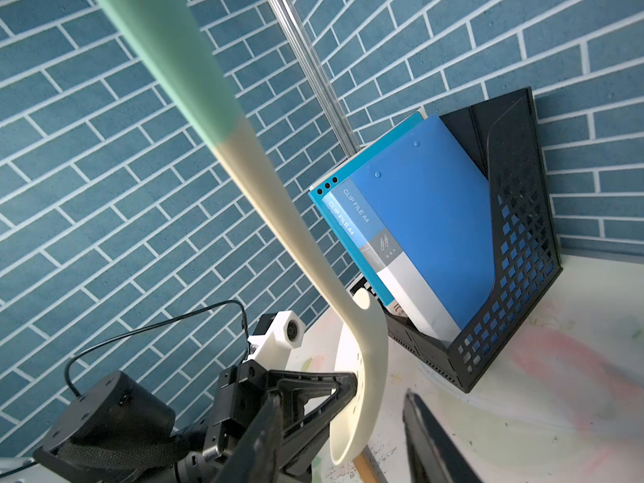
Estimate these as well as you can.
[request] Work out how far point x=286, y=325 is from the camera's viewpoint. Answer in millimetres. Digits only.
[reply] 251
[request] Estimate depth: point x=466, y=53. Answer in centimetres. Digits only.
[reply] 41.8
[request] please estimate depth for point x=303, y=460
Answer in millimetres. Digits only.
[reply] 202
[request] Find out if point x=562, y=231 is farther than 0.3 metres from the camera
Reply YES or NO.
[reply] YES
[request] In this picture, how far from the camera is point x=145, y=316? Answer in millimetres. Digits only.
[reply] 577
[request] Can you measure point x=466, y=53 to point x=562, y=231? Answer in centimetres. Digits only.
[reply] 33.0
